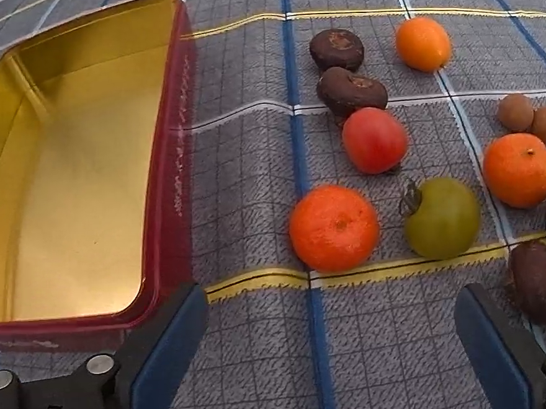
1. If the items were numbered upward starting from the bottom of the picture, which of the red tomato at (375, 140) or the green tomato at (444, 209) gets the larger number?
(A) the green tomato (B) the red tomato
B
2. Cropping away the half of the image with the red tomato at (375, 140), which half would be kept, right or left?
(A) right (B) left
B
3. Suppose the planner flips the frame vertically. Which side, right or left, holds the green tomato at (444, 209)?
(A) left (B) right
B
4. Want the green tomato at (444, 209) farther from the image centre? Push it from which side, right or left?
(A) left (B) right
A
